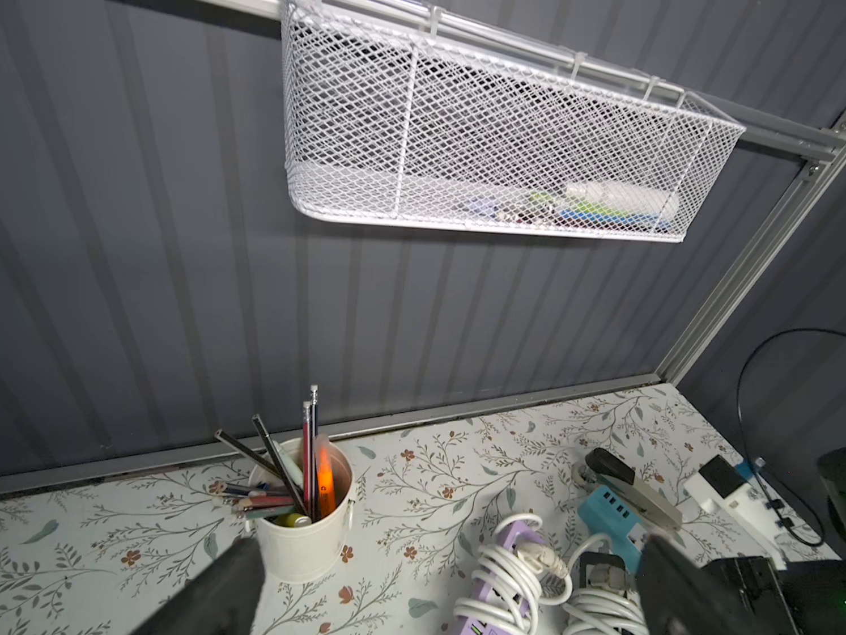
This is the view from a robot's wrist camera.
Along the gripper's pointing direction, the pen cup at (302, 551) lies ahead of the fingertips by 17 cm.
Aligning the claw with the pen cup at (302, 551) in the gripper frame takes 14 cm to the left and 24 cm down.
